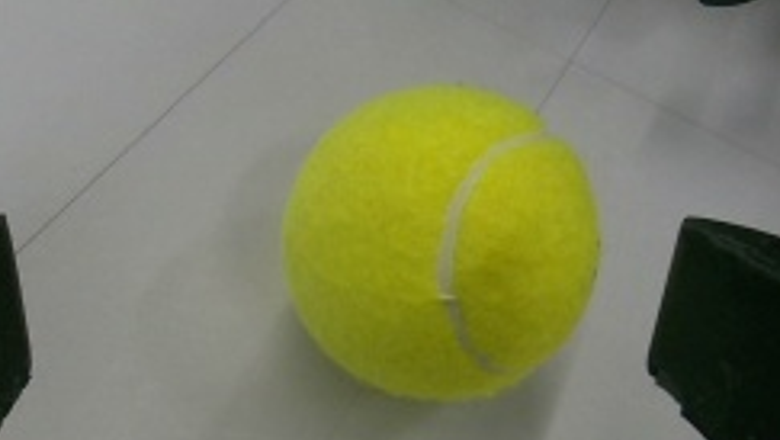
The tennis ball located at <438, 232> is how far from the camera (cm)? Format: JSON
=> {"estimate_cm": 12.3}
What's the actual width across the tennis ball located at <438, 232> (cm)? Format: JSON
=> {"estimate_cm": 6.1}
